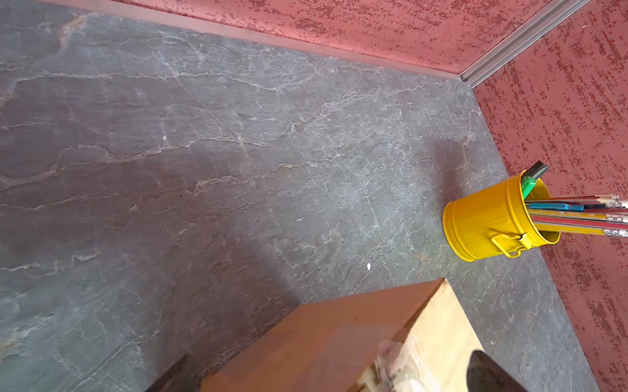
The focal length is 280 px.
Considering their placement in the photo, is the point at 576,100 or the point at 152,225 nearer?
the point at 152,225

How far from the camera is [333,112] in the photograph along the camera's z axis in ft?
1.250

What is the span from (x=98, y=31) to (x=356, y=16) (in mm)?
304

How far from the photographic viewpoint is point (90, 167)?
23.0 cm

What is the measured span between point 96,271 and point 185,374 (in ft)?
0.545

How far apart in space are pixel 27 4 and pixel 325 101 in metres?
0.278

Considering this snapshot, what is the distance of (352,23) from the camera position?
421mm

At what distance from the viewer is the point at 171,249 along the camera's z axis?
23.6cm

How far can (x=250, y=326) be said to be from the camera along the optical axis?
244mm

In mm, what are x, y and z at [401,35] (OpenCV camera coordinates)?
(149, -250, 475)

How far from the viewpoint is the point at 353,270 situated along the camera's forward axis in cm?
31.3

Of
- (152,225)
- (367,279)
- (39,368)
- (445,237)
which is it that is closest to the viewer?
(39,368)

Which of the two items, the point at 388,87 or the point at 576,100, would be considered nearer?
the point at 388,87

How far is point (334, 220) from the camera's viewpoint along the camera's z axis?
0.323 m

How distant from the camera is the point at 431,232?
39.8cm

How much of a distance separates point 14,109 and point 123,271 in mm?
132

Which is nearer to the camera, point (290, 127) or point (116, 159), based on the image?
point (116, 159)

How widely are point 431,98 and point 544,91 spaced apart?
26.0 cm

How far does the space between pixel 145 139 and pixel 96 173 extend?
0.045 metres

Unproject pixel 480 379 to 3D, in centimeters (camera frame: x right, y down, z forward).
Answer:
(5.1, 5.2, 8.1)

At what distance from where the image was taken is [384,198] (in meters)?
0.376

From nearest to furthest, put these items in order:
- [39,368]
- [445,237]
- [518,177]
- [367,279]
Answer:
[39,368], [367,279], [518,177], [445,237]

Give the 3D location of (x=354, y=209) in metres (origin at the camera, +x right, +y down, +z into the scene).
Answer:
(0.050, 0.016, 0.343)
